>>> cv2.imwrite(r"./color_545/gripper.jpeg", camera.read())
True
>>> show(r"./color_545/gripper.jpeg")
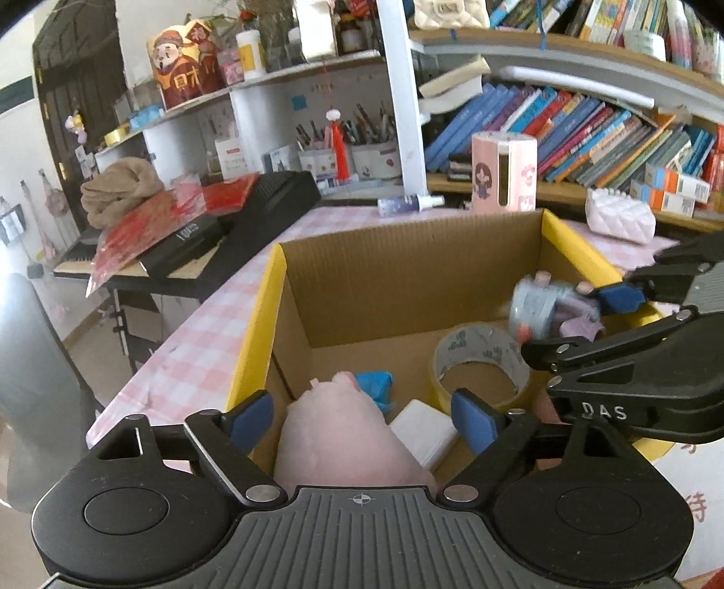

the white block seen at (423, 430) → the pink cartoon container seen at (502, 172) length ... 11.2 inches
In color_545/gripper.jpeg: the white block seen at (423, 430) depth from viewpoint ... 8.4 inches
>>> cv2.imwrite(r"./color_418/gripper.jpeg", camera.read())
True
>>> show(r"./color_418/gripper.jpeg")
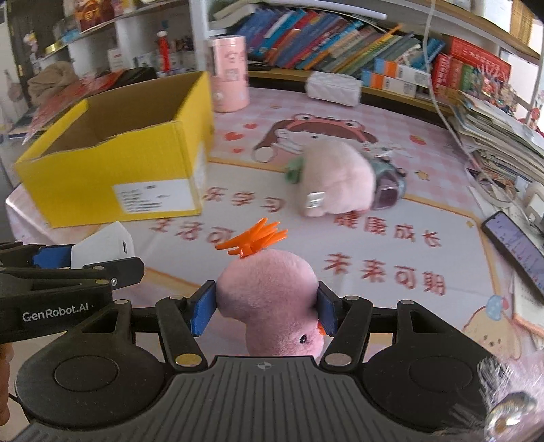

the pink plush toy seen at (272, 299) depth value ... 4.5 inches
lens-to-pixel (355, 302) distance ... 3.6 inches
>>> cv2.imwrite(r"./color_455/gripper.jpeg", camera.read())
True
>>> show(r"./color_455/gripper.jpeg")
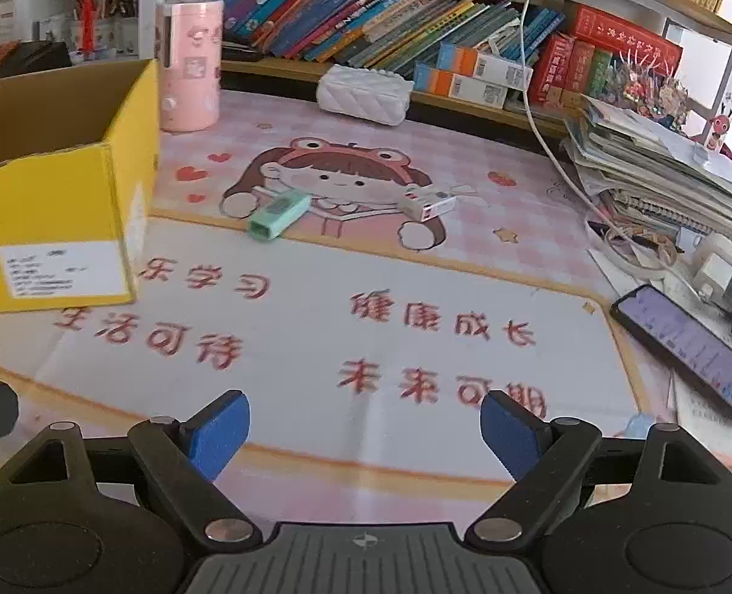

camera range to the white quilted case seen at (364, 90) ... 21.9 inches
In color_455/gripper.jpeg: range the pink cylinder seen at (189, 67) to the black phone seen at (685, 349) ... 22.7 inches
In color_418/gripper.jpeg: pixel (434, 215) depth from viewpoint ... 11.0 inches
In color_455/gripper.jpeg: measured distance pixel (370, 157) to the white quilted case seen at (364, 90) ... 4.7 inches
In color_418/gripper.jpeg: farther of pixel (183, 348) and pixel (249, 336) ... pixel (249, 336)
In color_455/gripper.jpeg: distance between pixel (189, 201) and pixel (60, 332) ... 7.0 inches
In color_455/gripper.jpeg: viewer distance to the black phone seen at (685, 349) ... 12.4 inches
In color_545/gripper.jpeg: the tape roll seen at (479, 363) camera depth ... 10.9 inches
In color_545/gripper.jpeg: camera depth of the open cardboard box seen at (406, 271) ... 11.2 inches
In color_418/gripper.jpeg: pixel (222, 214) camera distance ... 11.2 inches
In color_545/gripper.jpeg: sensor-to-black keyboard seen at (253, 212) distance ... 22.7 inches
